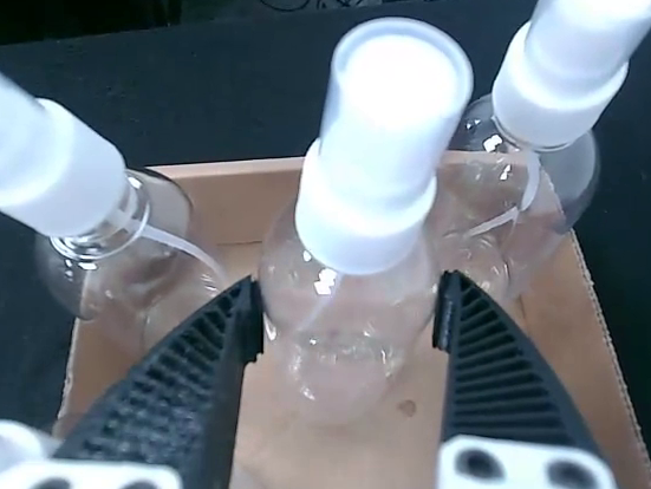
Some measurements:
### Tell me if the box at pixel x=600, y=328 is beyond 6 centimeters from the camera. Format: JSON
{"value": true}

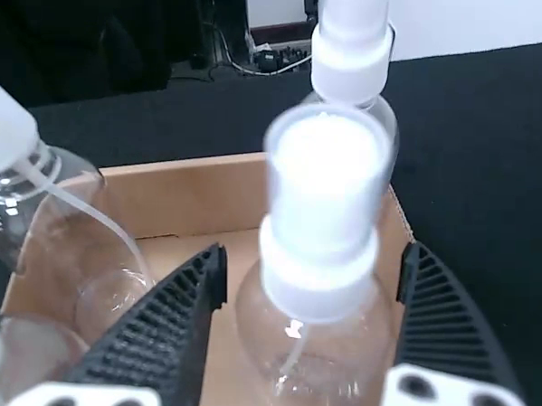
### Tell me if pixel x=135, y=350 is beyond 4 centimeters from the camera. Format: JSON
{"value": true}

